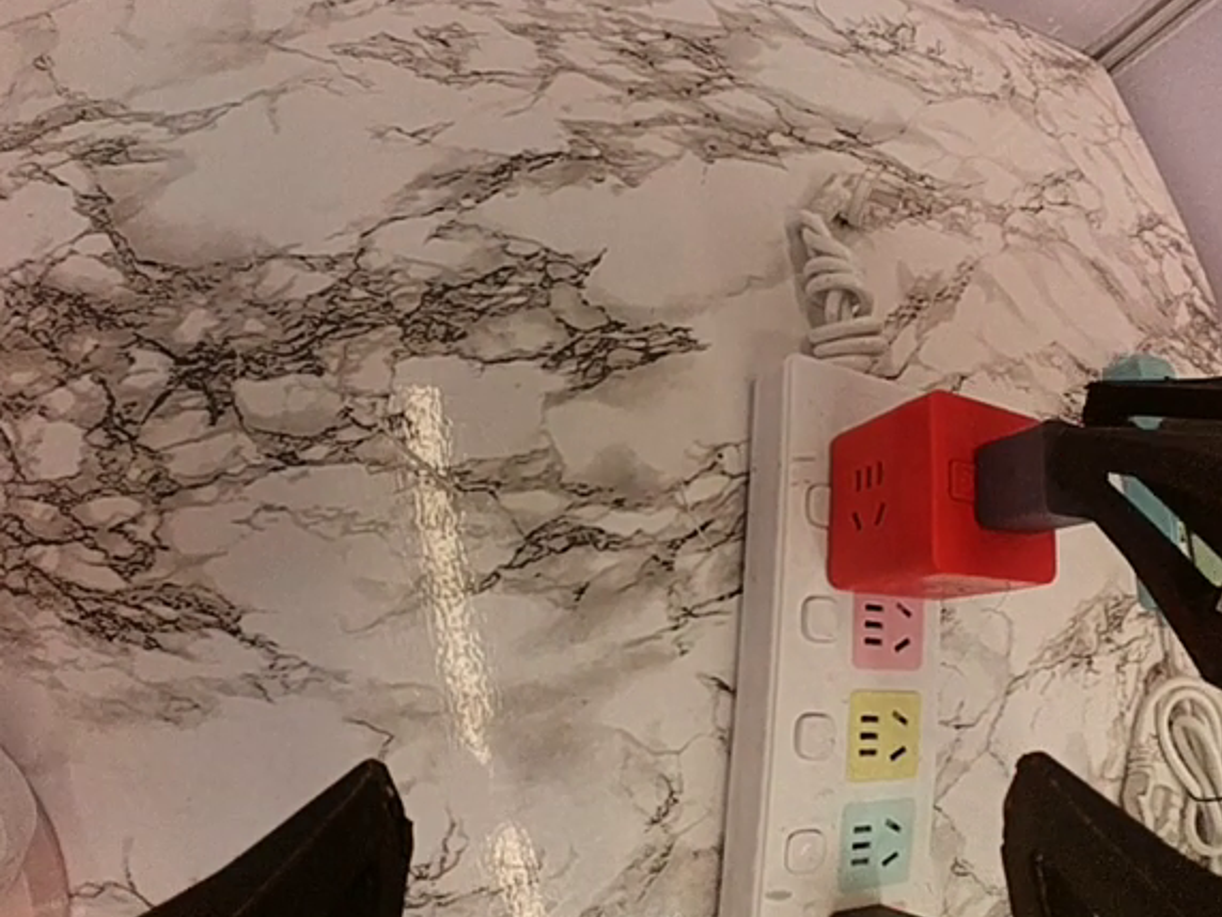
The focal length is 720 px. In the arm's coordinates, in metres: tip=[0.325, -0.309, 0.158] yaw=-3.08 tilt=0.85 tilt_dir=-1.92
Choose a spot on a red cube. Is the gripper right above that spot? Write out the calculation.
Red cube: at (904, 537)
Going straight down, the gripper lands at: (518, 728)
Error right in the image ≈ 0.106 m
Error up in the image ≈ 0.061 m
Image right, in the arm's axes = (cos(yaw), sin(yaw)) = (cos(-3.08), sin(-3.08)) = (-0.998, -0.062)
Image up, in the arm's axes = (-sin(yaw), cos(yaw)) = (0.062, -0.998)
Move = error right × image right + error up × image up = 0.106 × (-0.998, -0.062) + 0.061 × (0.062, -0.998) = (-0.102, -0.067) m
Goal = tip + move = (0.325, -0.309) + (-0.102, -0.067) = (0.223, -0.376) m
Distance to move = √((-0.102)² + (-0.067)²) = 0.122 m
Lined up (within 0.02 m)? 0.122 ≥ 0.02, so no
